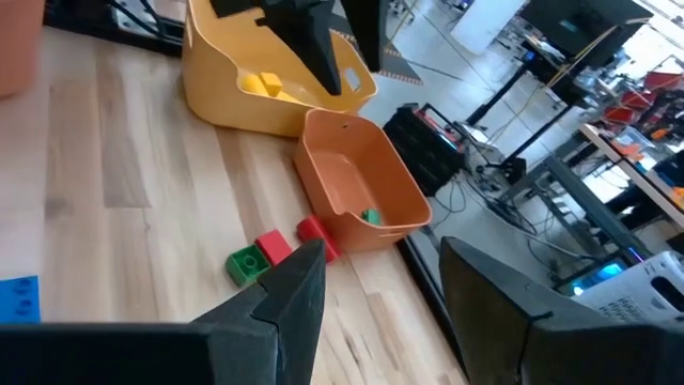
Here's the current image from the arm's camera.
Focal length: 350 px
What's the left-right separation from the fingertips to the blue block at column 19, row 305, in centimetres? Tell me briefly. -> Maybe 24.0 cm to the left.
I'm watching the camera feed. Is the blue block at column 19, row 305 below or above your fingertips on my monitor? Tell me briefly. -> In the photo, the blue block at column 19, row 305 is below the fingertips.
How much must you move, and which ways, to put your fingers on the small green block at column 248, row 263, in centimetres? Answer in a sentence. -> Head 11.5 cm to the left, 13.8 cm down and 21.5 cm forward.
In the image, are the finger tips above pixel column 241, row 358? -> Yes.
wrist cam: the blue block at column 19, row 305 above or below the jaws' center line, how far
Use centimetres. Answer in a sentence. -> Offset is 10.1 cm down.
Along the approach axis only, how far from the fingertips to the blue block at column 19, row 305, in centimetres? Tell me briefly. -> 10.0 cm forward.
